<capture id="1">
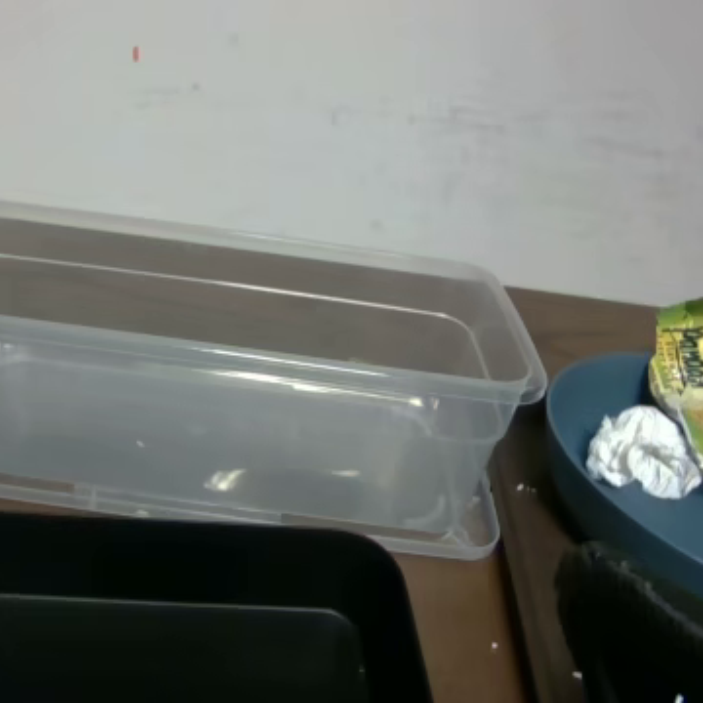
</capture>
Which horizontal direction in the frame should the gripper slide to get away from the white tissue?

left

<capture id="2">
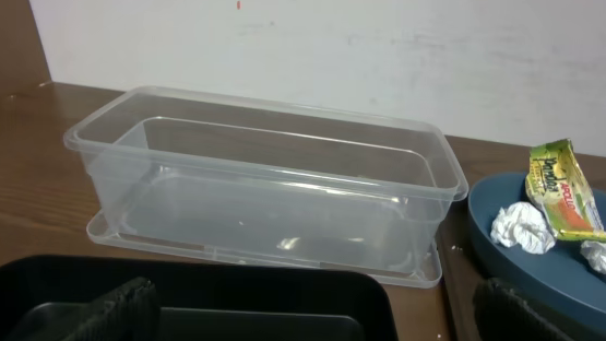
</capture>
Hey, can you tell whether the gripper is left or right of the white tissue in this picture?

left

